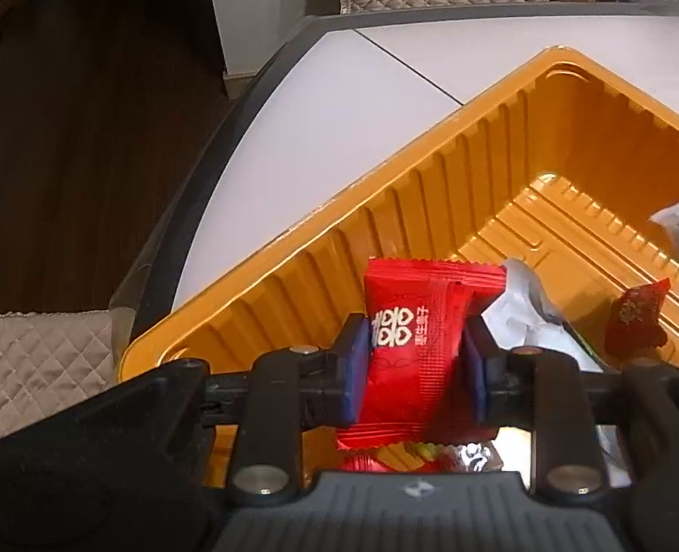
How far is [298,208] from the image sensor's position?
0.30 m

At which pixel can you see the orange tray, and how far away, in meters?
(432, 173), 0.228 meters

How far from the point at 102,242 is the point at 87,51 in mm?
868

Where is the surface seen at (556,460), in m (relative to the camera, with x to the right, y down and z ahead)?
(0.028, 0.026, 0.066)

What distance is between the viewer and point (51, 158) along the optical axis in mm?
1359

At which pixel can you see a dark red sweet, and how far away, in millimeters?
[637,320], 225 millimeters

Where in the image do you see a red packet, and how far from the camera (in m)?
[414,345], 0.149 m

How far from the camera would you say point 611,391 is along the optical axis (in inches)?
3.58

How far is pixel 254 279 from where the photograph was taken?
0.645ft

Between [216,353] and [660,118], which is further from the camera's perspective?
[660,118]

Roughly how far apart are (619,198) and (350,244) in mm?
162

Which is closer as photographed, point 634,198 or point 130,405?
point 130,405

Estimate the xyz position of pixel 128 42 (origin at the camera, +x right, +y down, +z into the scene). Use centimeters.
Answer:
(-74.7, -75.7, 160.2)

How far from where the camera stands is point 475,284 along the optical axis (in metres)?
0.16

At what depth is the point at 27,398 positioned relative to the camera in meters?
0.58

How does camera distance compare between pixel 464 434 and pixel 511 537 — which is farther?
pixel 464 434

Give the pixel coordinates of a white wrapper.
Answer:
(525, 310)

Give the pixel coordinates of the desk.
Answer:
(647,66)

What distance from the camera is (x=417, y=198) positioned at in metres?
0.23

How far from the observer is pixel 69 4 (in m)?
1.81

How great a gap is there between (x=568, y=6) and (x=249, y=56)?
3.650ft

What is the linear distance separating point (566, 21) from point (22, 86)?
5.962ft
